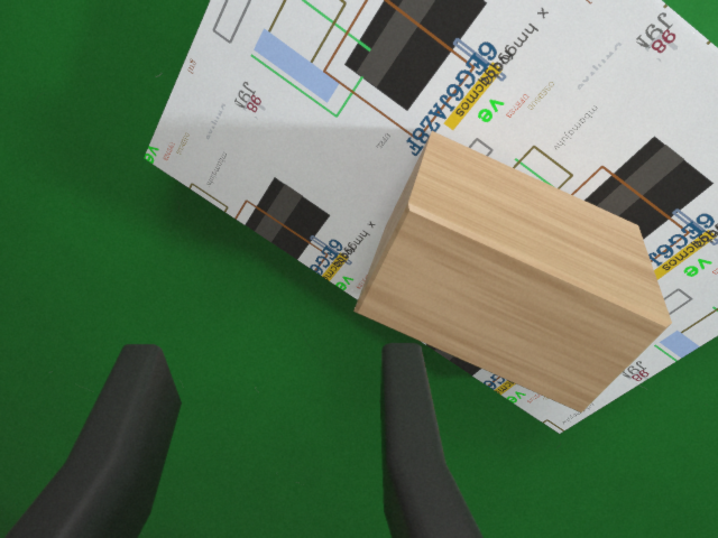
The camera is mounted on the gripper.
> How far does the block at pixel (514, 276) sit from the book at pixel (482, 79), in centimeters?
7.6 cm
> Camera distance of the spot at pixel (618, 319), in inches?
6.8 in from the camera.
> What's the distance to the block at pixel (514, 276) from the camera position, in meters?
The block at pixel (514, 276) sits about 0.172 m away.
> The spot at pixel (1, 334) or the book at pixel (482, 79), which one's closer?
It looks like the book at pixel (482, 79) is nearer.
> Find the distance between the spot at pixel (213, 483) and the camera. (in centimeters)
Roughly 45.5 cm from the viewpoint.
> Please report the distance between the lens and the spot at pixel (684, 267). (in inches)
Roughly 8.8 in from the viewpoint.
